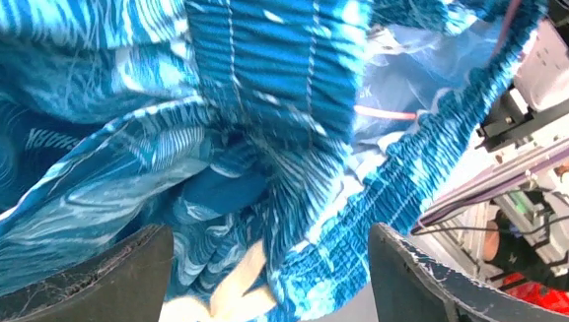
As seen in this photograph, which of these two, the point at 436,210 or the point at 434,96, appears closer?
the point at 434,96

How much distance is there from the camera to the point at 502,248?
1.388 meters

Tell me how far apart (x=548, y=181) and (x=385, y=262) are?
30.01 inches

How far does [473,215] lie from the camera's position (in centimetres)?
109.8

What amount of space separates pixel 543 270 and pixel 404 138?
1.392 meters

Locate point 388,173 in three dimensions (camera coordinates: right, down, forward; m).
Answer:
(0.057, 0.007, 0.231)

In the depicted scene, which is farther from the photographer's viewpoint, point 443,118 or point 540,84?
point 540,84

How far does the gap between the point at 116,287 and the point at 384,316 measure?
2.92 inches

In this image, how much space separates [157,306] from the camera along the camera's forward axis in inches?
5.12

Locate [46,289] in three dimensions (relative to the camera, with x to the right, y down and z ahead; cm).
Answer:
(-4.8, 2.6, 8.6)

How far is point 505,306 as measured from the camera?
76 millimetres

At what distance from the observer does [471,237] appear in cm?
104.3

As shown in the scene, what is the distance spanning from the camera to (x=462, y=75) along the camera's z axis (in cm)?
23.3

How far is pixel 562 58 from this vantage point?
1.269 ft

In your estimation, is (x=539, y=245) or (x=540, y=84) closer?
(x=540, y=84)

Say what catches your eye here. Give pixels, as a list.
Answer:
- hanger wire [385,112]
- waistband [281,39]

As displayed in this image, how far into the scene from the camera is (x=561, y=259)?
1244 millimetres

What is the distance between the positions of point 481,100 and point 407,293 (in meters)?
0.167
